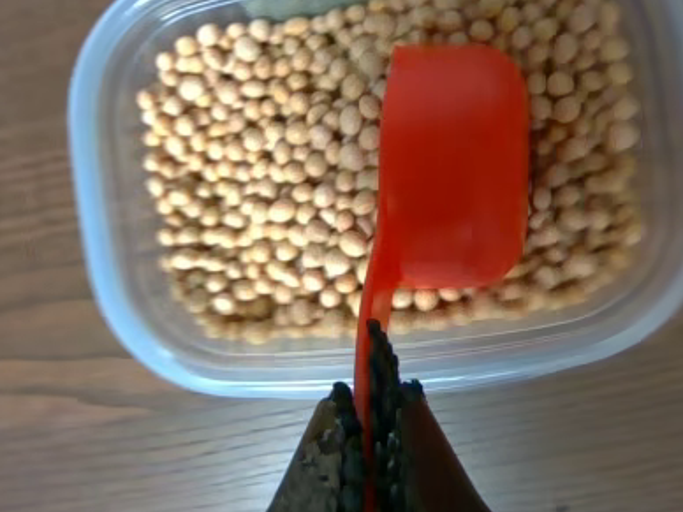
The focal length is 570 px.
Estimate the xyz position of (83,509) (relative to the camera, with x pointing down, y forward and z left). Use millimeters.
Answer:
(107, 246, 109)

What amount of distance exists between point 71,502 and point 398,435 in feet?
0.74

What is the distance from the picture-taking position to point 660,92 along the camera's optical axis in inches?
5.32

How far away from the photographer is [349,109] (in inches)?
6.42

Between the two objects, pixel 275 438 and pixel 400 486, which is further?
pixel 275 438

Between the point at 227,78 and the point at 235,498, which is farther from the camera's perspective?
the point at 235,498

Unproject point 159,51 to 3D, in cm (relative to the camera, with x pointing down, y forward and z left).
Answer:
(-5.8, 16.1, 5.2)

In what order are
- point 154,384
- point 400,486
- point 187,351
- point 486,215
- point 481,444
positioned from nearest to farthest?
point 400,486 < point 486,215 < point 187,351 < point 481,444 < point 154,384

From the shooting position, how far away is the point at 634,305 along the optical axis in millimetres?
138

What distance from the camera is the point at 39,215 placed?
23.9cm

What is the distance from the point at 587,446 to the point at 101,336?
0.20m

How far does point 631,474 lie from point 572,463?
0.81 inches

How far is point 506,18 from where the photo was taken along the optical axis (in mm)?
151

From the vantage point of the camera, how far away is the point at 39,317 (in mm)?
243

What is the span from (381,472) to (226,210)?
4.50 inches

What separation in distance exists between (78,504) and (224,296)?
14.4 centimetres

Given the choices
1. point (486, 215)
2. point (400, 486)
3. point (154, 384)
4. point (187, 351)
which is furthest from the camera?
point (154, 384)

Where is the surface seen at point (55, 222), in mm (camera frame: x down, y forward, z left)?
(-14, 238, 118)

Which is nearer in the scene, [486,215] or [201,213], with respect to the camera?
[486,215]

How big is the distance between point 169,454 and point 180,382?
0.10 m

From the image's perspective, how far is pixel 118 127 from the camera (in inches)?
6.36

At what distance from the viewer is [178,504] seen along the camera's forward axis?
239 millimetres

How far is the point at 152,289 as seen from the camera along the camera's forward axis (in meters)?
0.17
